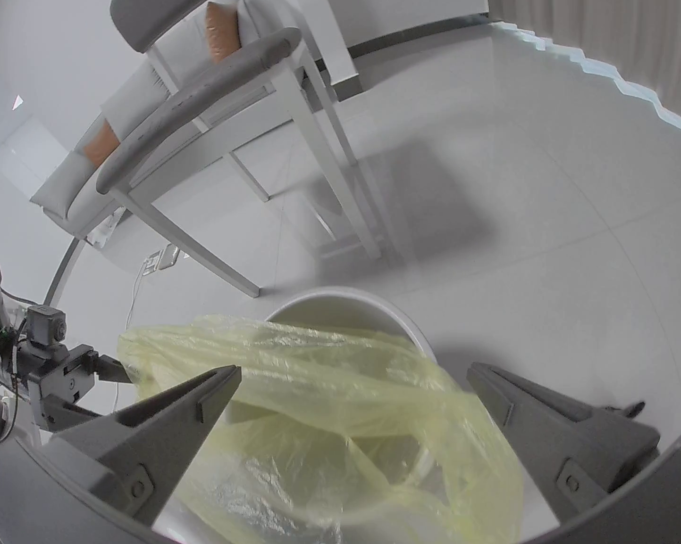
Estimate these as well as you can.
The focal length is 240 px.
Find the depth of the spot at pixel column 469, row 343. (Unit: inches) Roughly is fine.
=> About 15 inches.
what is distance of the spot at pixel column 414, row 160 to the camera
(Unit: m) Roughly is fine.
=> About 0.64 metres.
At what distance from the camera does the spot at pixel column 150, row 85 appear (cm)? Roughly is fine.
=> About 111 centimetres.
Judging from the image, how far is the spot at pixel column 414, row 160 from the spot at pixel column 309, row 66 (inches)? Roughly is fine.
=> About 15 inches.
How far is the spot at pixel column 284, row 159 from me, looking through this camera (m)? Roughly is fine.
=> About 0.93 metres.
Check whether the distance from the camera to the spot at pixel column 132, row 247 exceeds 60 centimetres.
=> Yes.
